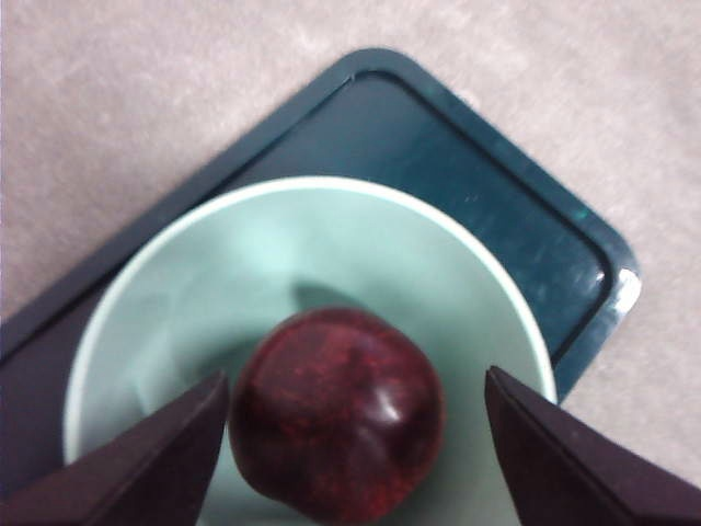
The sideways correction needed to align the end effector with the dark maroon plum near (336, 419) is 0.6 centimeters left.
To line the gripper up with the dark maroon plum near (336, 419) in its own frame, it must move 0.7 centimeters down.
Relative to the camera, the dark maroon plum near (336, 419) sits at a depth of 12.1 centimeters.
